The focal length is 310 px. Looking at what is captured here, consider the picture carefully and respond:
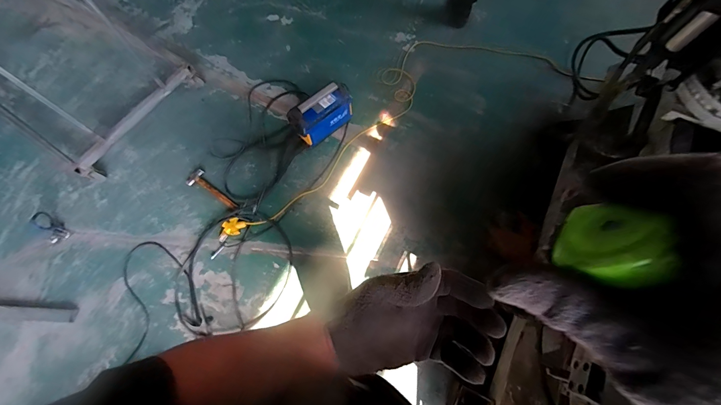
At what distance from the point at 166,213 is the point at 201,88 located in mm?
758

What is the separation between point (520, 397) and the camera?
108.0cm

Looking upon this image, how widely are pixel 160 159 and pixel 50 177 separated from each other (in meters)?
0.56

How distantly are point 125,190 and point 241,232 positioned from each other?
67.4cm

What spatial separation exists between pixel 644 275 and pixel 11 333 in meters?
2.15

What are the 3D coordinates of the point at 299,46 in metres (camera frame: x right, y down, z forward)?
(-0.388, -0.991, 1.959)

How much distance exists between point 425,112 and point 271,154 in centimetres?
88.9

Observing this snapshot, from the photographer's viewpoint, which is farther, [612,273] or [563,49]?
[563,49]

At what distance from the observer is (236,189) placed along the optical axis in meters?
1.60

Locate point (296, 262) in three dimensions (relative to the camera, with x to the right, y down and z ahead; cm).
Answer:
(-30.6, 28.8, 147.5)

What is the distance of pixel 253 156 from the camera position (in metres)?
1.68

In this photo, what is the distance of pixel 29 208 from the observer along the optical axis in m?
1.64

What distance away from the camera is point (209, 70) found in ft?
5.99

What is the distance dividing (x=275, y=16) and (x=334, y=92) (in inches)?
36.97

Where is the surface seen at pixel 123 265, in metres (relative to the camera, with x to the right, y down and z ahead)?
(-1.142, 0.302, 1.486)

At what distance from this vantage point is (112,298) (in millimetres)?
1435

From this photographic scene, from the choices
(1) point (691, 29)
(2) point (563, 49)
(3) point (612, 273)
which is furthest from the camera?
(2) point (563, 49)

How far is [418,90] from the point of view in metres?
1.83

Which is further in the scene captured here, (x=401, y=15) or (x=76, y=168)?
(x=401, y=15)

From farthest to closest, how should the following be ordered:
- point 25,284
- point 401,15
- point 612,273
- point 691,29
point 401,15, point 25,284, point 691,29, point 612,273

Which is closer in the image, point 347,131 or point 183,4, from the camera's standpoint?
point 347,131

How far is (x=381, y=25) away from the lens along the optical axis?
2009 millimetres

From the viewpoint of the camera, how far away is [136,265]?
4.824ft
